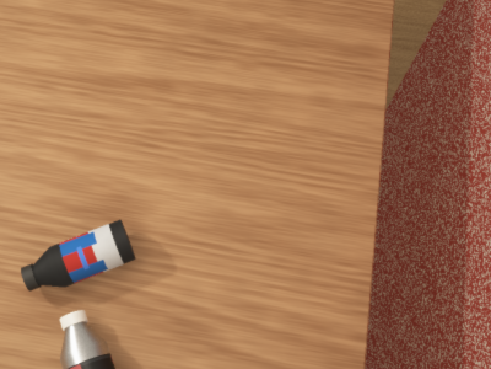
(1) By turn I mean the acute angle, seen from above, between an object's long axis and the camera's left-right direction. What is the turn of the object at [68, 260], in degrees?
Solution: Around 23°
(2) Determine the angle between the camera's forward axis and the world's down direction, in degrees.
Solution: Around 19°
